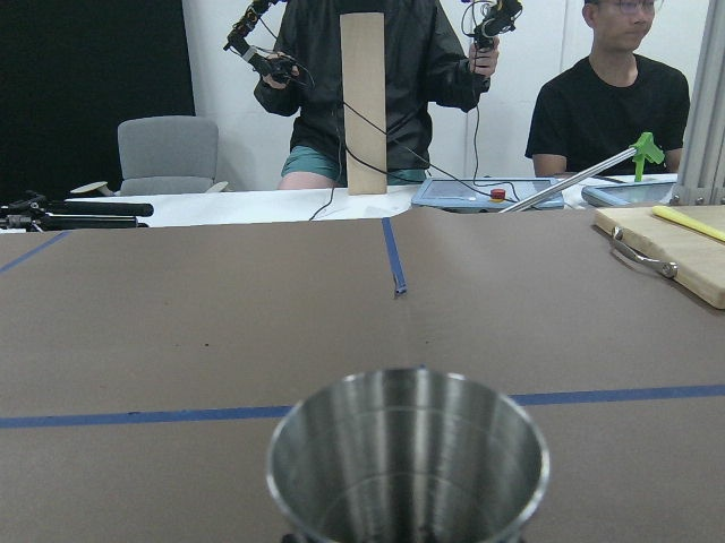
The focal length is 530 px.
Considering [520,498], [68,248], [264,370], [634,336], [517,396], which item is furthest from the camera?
[68,248]

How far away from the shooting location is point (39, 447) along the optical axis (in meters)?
0.28

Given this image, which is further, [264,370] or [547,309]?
[547,309]

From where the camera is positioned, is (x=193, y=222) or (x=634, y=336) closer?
(x=634, y=336)

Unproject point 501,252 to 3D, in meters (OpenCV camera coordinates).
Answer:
(0.139, -0.022, 0.529)

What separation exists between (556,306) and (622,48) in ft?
4.46

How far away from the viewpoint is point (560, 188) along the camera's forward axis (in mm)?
1028

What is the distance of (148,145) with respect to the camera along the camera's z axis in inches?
86.91

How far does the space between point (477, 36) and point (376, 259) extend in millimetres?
895

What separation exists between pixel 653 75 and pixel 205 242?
4.837 feet

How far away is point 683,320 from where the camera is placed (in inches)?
14.93

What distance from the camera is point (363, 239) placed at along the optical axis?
0.59m

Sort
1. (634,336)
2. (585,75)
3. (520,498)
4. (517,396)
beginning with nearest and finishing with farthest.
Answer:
1. (520,498)
2. (517,396)
3. (634,336)
4. (585,75)

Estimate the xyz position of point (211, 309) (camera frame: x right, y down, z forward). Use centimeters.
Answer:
(-12.5, 2.9, 43.2)

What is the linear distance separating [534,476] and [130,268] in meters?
0.52

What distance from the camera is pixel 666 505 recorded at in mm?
225

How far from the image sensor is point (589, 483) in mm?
238

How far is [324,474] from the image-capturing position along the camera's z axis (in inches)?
4.38

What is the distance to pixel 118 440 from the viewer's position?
280mm

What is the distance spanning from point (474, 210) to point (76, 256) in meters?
0.70

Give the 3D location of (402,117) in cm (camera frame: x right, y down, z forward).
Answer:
(11.5, -45.7, 152.9)

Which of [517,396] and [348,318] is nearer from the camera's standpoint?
[517,396]

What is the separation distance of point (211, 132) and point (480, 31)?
1320mm
